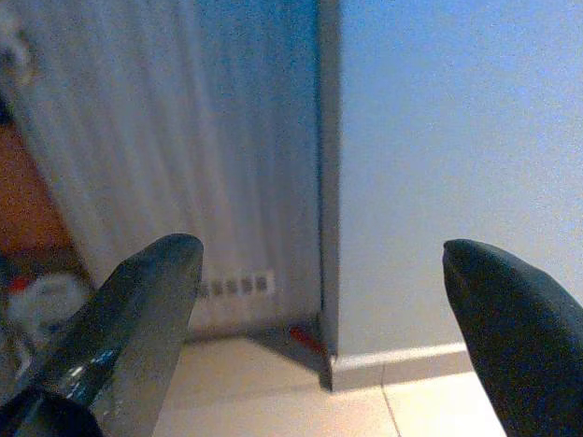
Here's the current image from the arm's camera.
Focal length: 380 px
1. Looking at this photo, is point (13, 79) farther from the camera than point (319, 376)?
no
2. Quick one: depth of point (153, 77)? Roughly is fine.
approximately 606 mm
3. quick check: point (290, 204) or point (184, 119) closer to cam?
point (184, 119)
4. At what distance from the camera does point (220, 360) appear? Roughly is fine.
approximately 941 mm
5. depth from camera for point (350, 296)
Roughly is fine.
approximately 759 mm
